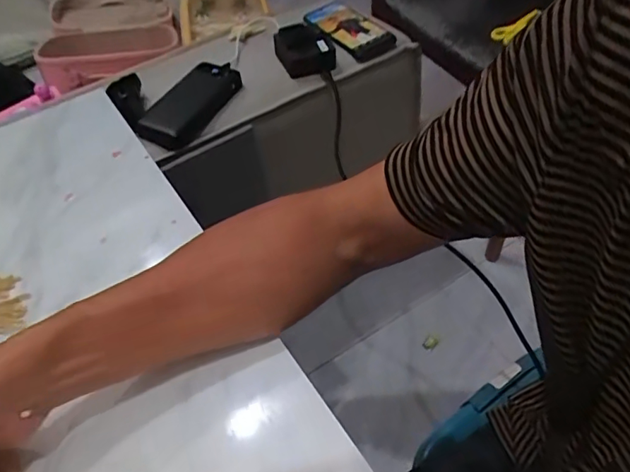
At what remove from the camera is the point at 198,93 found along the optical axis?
0.705 metres

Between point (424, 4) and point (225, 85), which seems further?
point (424, 4)

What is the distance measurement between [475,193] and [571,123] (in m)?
0.073

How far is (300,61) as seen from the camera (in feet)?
2.398

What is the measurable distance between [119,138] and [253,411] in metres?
0.353

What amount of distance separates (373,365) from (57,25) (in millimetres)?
988

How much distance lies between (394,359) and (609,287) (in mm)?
814

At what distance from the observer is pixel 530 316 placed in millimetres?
1100

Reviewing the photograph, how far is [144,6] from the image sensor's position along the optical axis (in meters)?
1.306

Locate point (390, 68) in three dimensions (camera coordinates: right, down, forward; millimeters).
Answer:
(117, -259, 802)

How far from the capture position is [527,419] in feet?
1.757

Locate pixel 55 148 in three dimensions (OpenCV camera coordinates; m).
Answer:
(-0.267, -0.091, 0.535)

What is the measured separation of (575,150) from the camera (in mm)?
270

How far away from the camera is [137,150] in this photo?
0.556 meters

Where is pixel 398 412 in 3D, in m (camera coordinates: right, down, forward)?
(0.152, 0.320, 0.943)

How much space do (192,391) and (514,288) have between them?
2.871ft

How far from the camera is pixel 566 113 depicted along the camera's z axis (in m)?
0.265

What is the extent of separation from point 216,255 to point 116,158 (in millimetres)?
247

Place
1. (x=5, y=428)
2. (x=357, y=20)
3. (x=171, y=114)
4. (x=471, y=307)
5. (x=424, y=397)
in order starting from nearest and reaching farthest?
(x=5, y=428), (x=171, y=114), (x=357, y=20), (x=424, y=397), (x=471, y=307)

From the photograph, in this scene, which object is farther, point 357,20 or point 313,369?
point 313,369

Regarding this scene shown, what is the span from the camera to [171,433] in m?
0.354

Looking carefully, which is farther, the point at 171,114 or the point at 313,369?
the point at 313,369

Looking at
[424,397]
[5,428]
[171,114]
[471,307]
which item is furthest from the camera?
[471,307]
